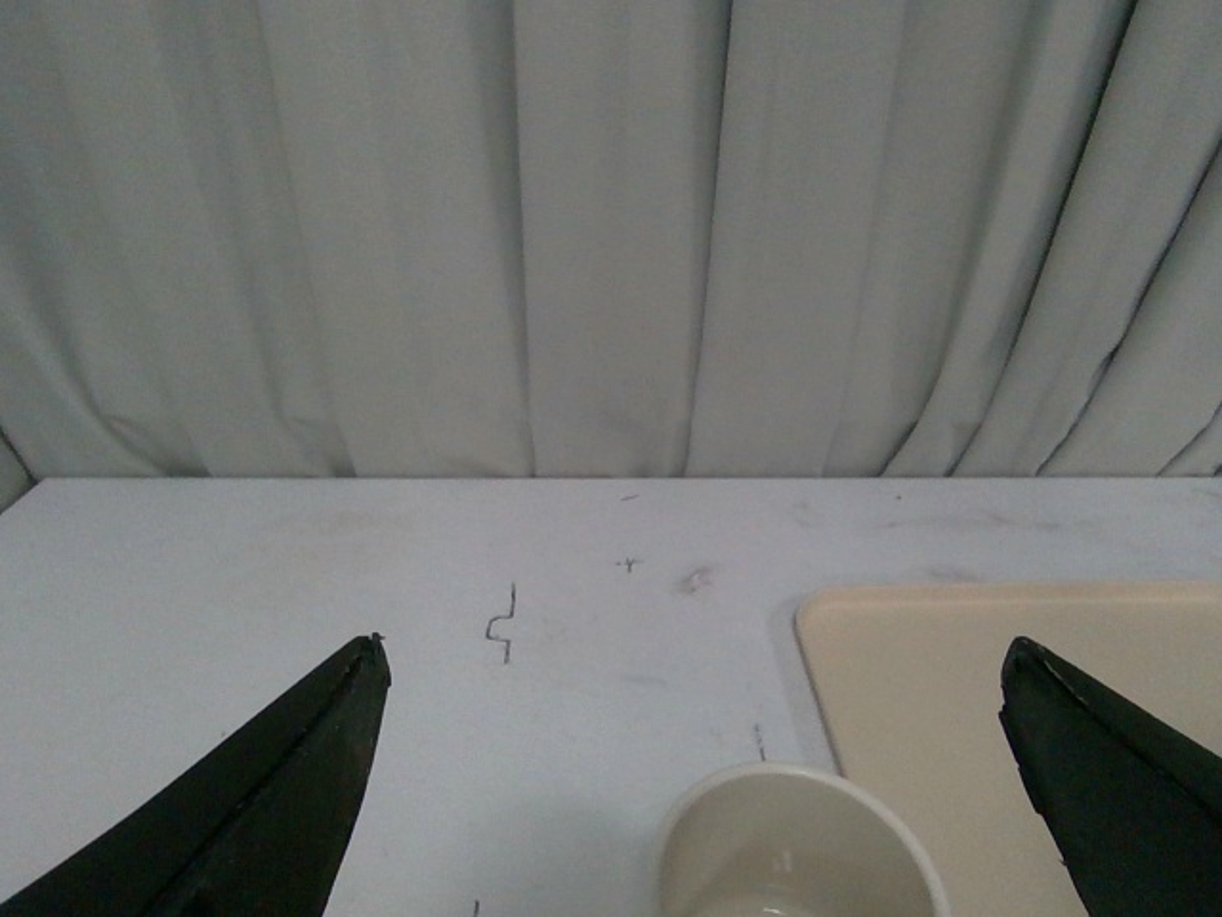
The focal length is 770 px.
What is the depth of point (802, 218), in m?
0.471
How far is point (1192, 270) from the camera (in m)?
0.488
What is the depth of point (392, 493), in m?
0.598
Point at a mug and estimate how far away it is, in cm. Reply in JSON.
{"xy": [797, 851], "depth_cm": 30.0}
